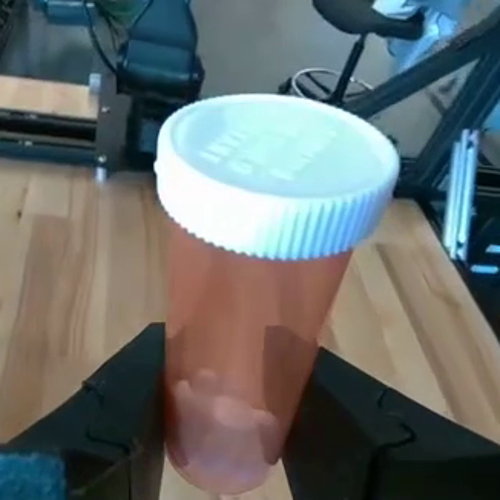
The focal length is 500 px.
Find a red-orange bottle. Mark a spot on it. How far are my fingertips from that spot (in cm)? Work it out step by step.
Where the fingertips would meet: pixel (227, 348), depth ≈ 11.0 cm
Red-orange bottle: pixel (278, 171), depth ≈ 5.7 cm
Forward = object depth − fingertip depth = 5.7 − 11.0 = -5.3 cm
Right of the fingertips ≈ 0.1 cm
Down from the fingertips ≈ -2.9 cm
Straight-line distance = √(forward² + right² + down²) = √((-5.3)² + 0.1² + (-2.9)²) = 6.0 cm
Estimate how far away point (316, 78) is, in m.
2.56
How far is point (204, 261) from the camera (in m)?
0.06
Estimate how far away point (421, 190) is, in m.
0.64
